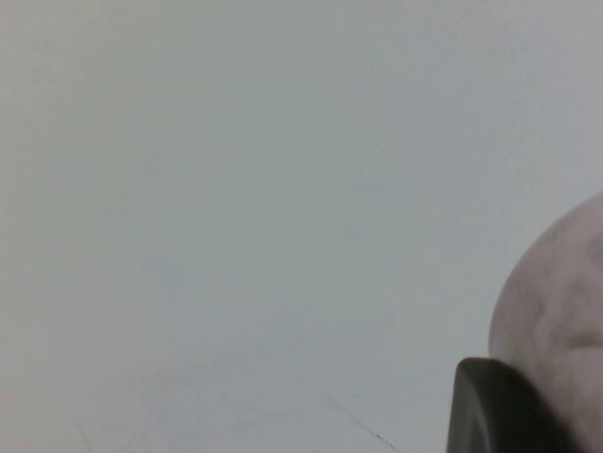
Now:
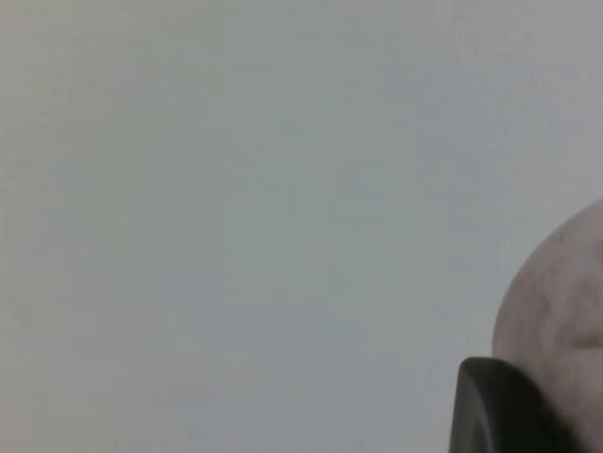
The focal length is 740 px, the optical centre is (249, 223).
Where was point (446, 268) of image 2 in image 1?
[369, 218]
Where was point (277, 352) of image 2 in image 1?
[208, 322]
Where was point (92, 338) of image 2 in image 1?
[14, 332]
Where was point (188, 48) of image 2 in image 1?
[78, 17]
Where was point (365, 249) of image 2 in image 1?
[286, 209]
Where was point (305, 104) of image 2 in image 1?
[208, 65]
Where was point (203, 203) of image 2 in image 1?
[113, 179]
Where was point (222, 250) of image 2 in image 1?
[140, 226]
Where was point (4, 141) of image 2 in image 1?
out of view
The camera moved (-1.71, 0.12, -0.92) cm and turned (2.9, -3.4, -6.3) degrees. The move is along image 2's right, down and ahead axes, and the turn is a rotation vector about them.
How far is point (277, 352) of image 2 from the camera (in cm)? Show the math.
Match in image 1: (208, 322)
Lens distortion: small
With the camera's turn undone = (208, 322) rotated by (-2.9, 3.4, 6.3) degrees = (239, 357)
Shift in x = 239 − 277 = -38 px
Pixels from centre = 239 − 249 = -10 px
Depth = (focal length × move right − pixels from centre × move ahead) ÷ shift = (740 × (-1.71) − (-10) × (-0.92)) ÷ (-38) = (-1265.4 − 9.2) ÷ (-38) = -1274.6 ÷ (-38) = 33.5 cm
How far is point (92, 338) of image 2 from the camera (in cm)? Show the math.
Match in image 1: (14, 332)
Lens distortion: small
With the camera's turn undone = (14, 332) rotated by (-2.9, 3.4, 6.3) degrees = (47, 344)
Shift in x = 47 − 92 = -45 px
Pixels from centre = 47 − 249 = -202 px
Depth = (focal length × move right − pixels from centre × move ahead) ÷ shift = (740 × (-1.71) − (-202) × (-0.92)) ÷ (-45) = (-1265.4 − 185.84) ÷ (-45) = -1451.24 ÷ (-45) = 32.2 cm
